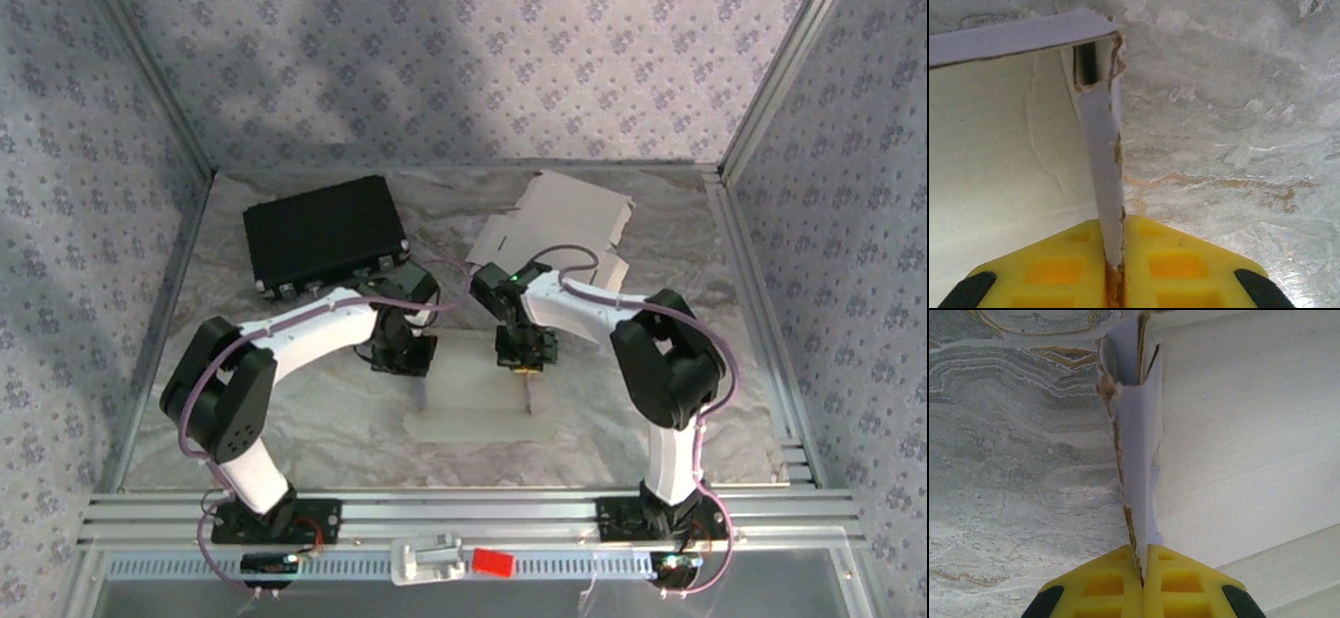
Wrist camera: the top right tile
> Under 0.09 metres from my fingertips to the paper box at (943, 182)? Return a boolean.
True
